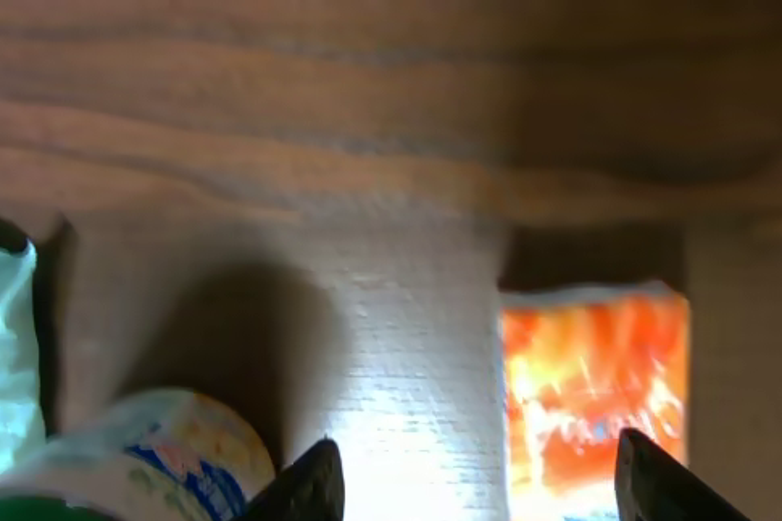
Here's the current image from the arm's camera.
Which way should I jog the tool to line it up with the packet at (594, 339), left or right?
Right.

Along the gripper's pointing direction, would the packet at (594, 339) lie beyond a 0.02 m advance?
Yes.

